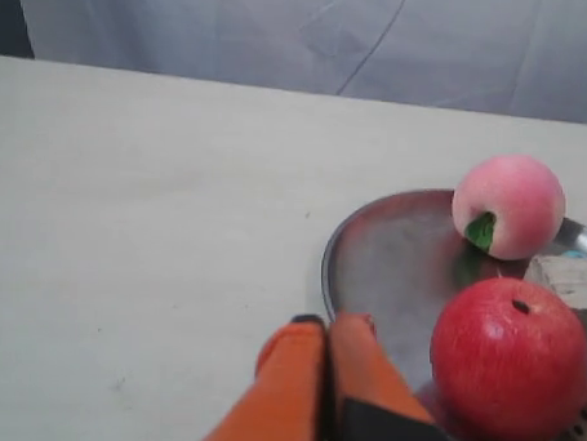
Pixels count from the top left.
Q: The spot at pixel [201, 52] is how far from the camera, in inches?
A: about 32.1 inches
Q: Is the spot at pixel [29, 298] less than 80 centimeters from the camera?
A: yes
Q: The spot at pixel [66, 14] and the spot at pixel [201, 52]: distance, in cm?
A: about 17.7 centimeters
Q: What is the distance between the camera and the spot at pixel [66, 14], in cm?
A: about 81.8 centimeters
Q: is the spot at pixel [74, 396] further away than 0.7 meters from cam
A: no
